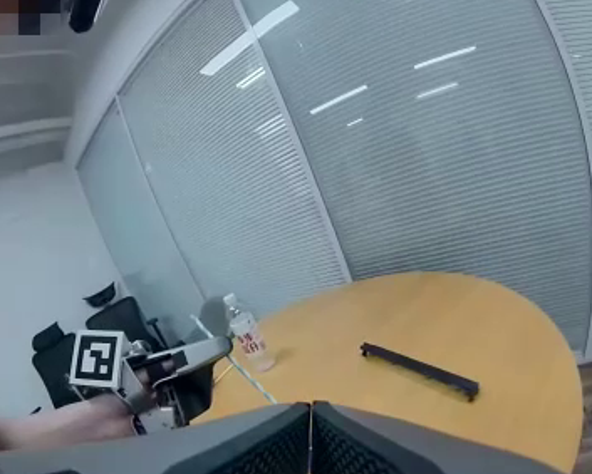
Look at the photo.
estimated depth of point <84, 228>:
2182 mm
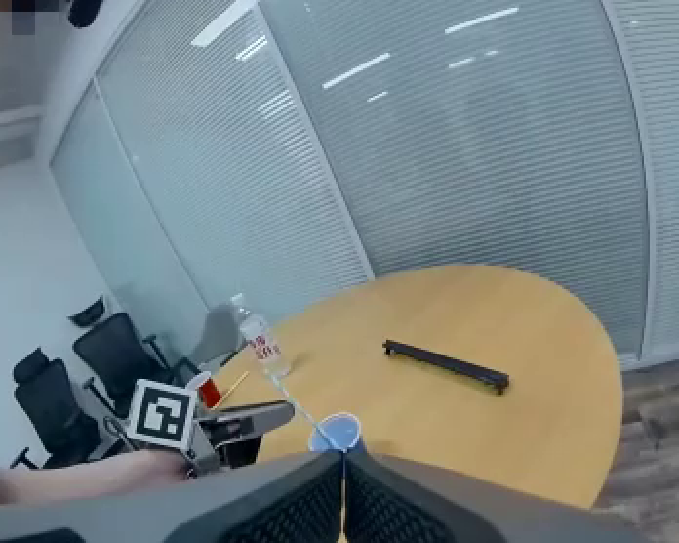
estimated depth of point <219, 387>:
766 mm
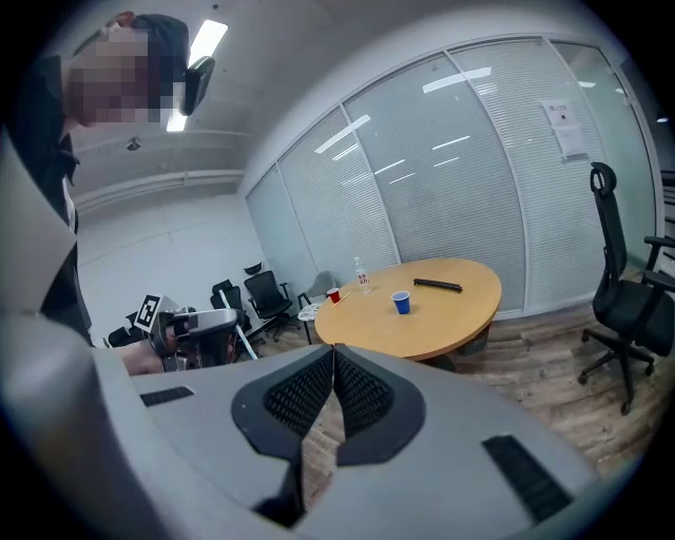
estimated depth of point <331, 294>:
974 mm
